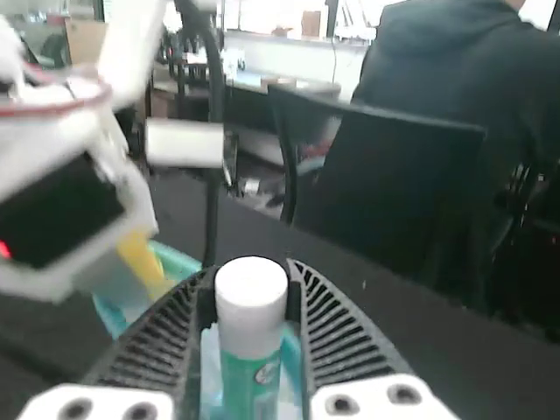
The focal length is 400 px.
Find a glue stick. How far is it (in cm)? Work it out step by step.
Pixel: (251, 283)
Opposite edges: (220, 338), (281, 338)
Size in the image = 281 - 220 = 61 px
Physical size ≈ 1.9 cm
Distance from the camera = focal length * physical size / size in the image = 400 * 1.9 / 61 = 12.5 cm
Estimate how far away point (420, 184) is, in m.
0.709
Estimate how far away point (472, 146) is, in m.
0.649
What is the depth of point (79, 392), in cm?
7.4
